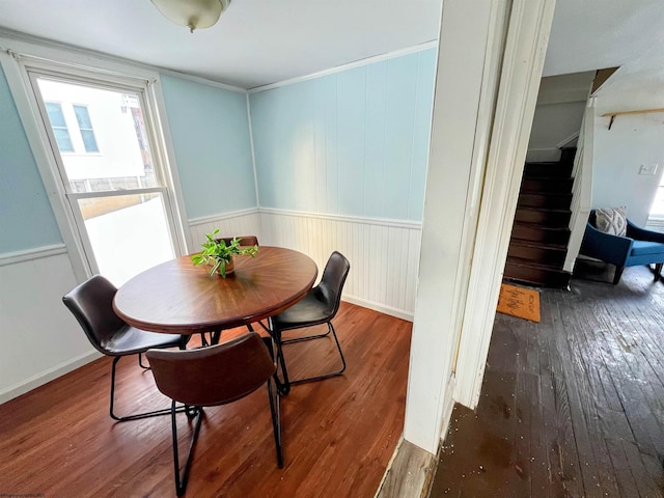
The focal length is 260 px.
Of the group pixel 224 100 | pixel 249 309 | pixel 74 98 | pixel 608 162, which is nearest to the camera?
pixel 249 309

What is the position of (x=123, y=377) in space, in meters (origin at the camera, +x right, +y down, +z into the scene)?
(-1.50, 0.92, 1.84)

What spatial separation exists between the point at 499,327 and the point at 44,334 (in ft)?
11.6

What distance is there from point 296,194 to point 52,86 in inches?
77.4

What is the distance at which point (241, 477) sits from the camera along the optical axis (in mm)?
1216

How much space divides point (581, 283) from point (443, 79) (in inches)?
141

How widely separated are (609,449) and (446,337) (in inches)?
44.5

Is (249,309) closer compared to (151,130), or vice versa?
(249,309)

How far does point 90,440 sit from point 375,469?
5.09ft

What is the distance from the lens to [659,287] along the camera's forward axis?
2.90m

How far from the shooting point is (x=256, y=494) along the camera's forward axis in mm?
1151

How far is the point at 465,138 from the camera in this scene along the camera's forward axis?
0.83 meters

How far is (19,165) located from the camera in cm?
163

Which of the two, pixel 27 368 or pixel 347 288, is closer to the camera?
pixel 27 368

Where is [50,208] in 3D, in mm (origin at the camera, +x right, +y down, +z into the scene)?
(-1960, -285, 1775)

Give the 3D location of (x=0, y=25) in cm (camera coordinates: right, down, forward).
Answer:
(-189, -128, 146)

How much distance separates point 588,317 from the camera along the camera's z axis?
2.37 metres

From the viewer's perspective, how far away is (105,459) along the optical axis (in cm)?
132

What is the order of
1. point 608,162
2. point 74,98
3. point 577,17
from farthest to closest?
point 608,162
point 74,98
point 577,17

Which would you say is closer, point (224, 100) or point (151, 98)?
point (151, 98)

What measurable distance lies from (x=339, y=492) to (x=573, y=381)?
64.8 inches

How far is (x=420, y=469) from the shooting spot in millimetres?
1193

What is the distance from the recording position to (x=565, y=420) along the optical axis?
142 centimetres
